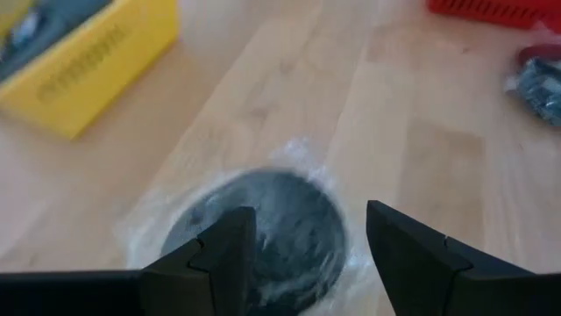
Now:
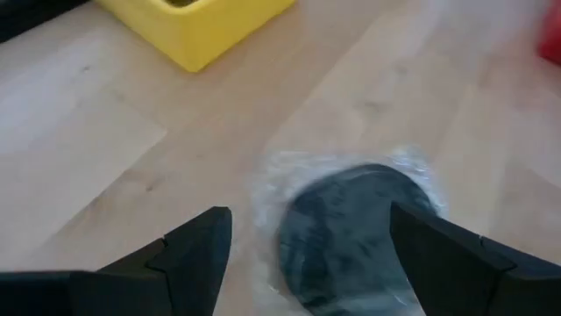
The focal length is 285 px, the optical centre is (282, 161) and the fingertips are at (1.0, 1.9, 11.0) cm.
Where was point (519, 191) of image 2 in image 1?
[424, 148]
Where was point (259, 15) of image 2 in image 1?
[135, 63]
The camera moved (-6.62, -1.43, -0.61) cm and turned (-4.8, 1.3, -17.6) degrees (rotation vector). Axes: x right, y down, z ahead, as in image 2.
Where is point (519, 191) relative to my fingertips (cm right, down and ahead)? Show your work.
Match in image 1: (424, 148)
Lens distortion: small
Without the rotation = (424, 148) rotated by (4.8, -1.3, 17.6) degrees = (417, 167)
Shift in x = 417 - 519 = -102 px
Pixels from centre = 417 - 282 = 135 px
Depth = (focal length * move right - pixels from centre * move ahead) / shift = (285 * (-6.62) - 135 * (-0.61)) / (-102) = (-1886.7 - (-82.35)) / (-102) = -1804.35 / (-102) = 17.7 cm
Right of the camera ~ 14.9 cm
Down from the camera ~ 1.9 cm
From the fingertips = (right, down, depth) - fingertips = (14.9, 1.9, 17.7) - (1.0, 1.9, 11.0) = (13.9, 0.0, 6.7) cm
Between the fingers? no
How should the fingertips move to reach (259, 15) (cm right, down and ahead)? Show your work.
Match in image 1: (135, 63)
Lens distortion: small
Without the rotation = (135, 63) rotated by (4.8, -1.3, 17.6) degrees = (163, -9)
Shift in x = 163 - 259 = -96 px
Pixels from centre = 163 - 282 = -119 px
Depth = (focal length * move right - pixels from centre * move ahead) / shift = (285 * (-6.62) - (-119) * (-0.61)) / (-96) = (-1886.7 - 72.59) / (-96) = -1959.29 / (-96) = 20.4 cm
Right of the camera ~ -1.7 cm
Down from the camera ~ -10.6 cm
From the fingertips = (right, down, depth) - fingertips = (-1.7, -10.6, 20.4) - (1.0, 1.9, 11.0) = (-2.7, -12.5, 9.4) cm
Between the fingers? no
